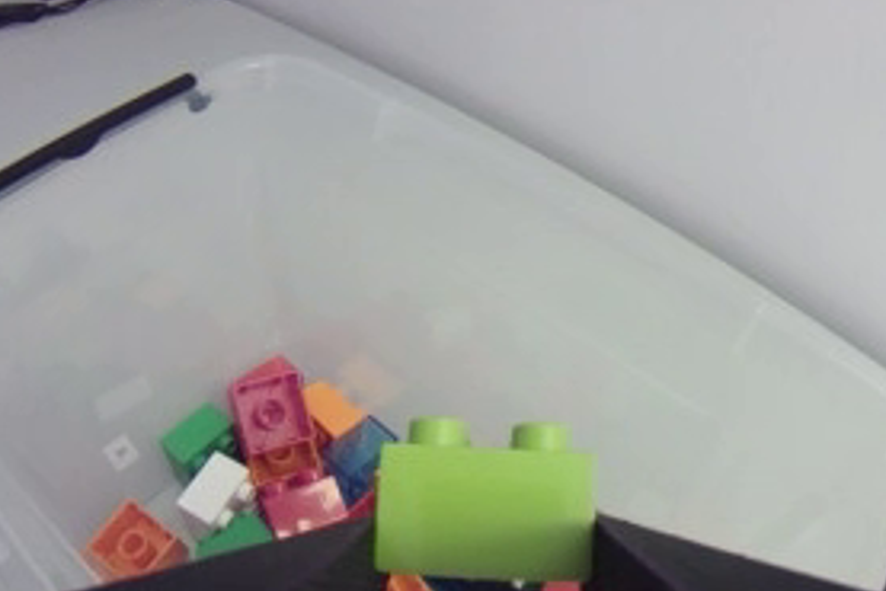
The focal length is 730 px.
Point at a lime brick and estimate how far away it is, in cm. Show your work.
Pixel: (487, 496)
Opposite edges: (374, 494), (594, 506)
Size in pixels = sqrt((594 - 374)^2 + (506 - 494)^2) = 220 px
True size: about 3.2 cm
Distance from the camera = focal length * true size / size in pixels = 730 * 3.2 / 220 = 10.6 cm
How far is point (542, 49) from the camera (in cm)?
52.1
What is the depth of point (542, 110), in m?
0.551
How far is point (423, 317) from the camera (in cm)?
27.2
